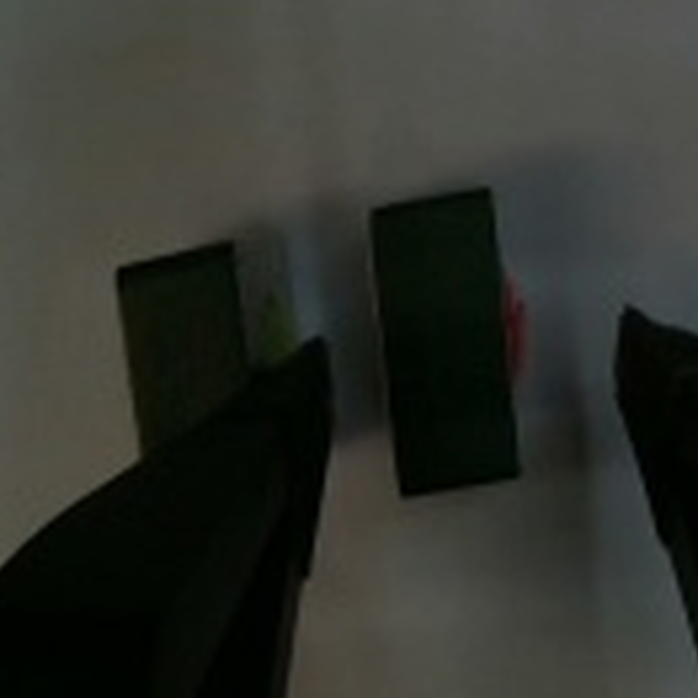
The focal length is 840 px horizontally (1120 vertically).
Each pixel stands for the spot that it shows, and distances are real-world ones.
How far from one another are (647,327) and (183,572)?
80 mm

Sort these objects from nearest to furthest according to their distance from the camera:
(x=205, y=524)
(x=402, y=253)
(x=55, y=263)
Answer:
(x=205, y=524)
(x=402, y=253)
(x=55, y=263)

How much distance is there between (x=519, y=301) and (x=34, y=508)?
108 millimetres

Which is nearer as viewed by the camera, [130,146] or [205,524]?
[205,524]

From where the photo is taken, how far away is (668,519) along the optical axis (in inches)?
4.87

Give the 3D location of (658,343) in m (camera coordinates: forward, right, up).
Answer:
(0.124, 0.047, 0.001)

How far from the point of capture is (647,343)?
0.412ft

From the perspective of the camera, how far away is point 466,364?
0.133m

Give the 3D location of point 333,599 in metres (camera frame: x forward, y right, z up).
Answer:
(0.178, -0.003, -0.039)

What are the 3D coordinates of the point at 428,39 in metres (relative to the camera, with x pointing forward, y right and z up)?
(0.164, 0.016, 0.046)

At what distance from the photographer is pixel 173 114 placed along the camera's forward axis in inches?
6.82

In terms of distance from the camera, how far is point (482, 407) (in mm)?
133

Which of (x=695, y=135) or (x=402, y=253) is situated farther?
(x=695, y=135)

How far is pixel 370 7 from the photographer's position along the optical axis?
0.541 feet

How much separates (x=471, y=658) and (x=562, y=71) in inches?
3.62

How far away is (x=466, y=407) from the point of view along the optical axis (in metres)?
0.134

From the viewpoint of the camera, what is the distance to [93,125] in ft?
0.578

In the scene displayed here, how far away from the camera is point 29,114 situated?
0.178 metres

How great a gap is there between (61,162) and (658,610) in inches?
5.57

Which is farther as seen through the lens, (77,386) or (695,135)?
(77,386)

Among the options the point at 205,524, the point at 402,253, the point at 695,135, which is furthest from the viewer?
the point at 695,135

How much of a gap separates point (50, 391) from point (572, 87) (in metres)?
0.118

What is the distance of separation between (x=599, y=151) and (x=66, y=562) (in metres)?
0.117
